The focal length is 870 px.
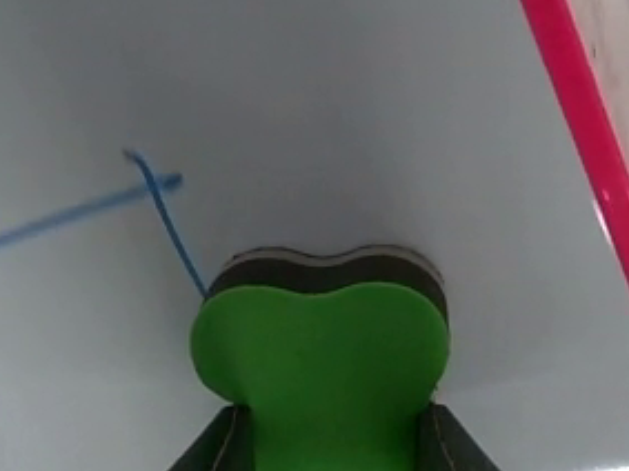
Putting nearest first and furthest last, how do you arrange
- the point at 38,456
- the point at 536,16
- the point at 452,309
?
the point at 536,16 < the point at 452,309 < the point at 38,456

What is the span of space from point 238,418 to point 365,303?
28mm

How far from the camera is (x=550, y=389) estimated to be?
156 millimetres

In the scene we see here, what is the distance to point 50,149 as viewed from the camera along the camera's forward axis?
0.478 feet

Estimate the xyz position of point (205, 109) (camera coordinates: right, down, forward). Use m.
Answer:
(-0.017, -0.019, 0.140)

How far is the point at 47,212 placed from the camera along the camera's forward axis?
0.495 ft

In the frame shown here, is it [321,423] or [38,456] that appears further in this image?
[38,456]

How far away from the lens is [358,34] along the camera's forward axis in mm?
133

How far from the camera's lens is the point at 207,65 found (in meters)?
0.137

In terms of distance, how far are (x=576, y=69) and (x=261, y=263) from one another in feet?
0.193

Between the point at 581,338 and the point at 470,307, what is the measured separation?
21 millimetres

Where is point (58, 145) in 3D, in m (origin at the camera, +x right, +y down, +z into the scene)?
(-0.042, -0.014, 0.145)

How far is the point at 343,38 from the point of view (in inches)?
5.26

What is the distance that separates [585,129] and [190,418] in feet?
0.294

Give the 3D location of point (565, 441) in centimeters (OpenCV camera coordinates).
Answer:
(4.8, 3.9, 16.0)

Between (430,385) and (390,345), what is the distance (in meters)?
0.010

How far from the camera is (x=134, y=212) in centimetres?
14.9

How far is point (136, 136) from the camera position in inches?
5.65

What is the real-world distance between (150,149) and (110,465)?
68 millimetres

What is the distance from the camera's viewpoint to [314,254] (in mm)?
149

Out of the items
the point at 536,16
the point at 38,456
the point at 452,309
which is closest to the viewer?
the point at 536,16

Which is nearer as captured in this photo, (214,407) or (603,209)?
(603,209)

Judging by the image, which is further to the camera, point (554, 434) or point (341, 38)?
point (554, 434)
